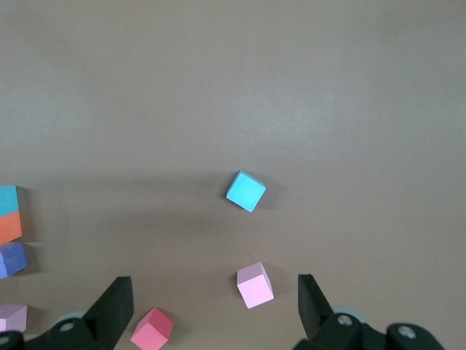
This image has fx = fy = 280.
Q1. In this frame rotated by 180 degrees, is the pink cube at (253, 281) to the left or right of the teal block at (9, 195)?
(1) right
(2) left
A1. (2)

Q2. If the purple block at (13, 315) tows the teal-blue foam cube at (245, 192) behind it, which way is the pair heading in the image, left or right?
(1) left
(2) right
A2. (1)

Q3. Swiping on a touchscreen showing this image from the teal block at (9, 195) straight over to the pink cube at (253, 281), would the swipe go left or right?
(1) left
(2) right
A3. (2)

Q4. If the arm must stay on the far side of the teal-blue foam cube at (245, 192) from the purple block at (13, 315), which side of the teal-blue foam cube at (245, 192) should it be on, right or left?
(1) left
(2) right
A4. (2)

